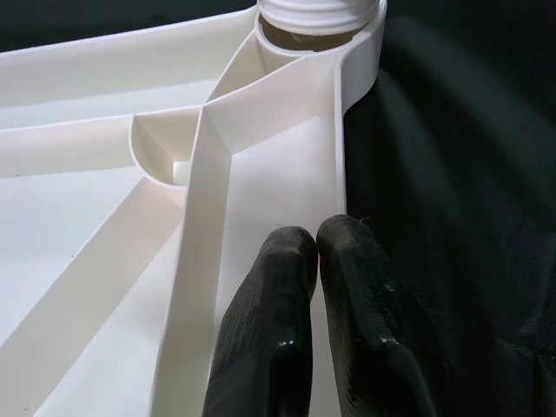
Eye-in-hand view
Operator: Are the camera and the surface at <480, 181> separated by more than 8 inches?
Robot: No
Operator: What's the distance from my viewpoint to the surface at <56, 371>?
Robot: ~5.7 inches
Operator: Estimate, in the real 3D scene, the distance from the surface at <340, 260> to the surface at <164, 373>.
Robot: ~2.8 inches
